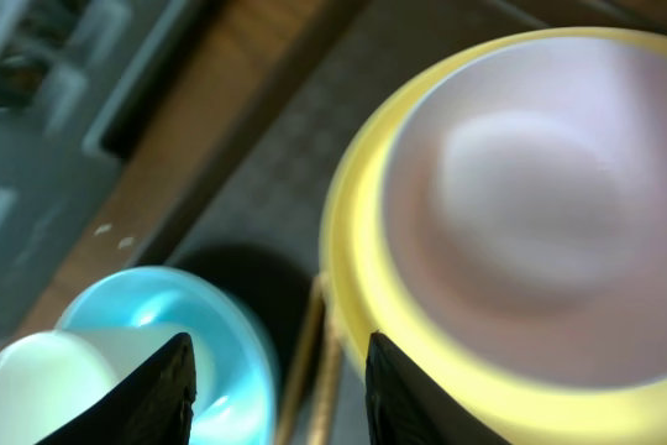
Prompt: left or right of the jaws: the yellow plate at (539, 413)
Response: Relative to my fingers, the yellow plate is on my right.

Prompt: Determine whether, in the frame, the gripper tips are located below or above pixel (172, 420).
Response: In the frame, the gripper tips are above pixel (172, 420).

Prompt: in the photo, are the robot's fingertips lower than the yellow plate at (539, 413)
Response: No.

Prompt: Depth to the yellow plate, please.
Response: The distance between the camera and the yellow plate comes out to 6.8 inches.

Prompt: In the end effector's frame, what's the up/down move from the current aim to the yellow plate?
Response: The tool-frame vertical offset from the gripper line to the yellow plate comes out to 3.0 inches down.

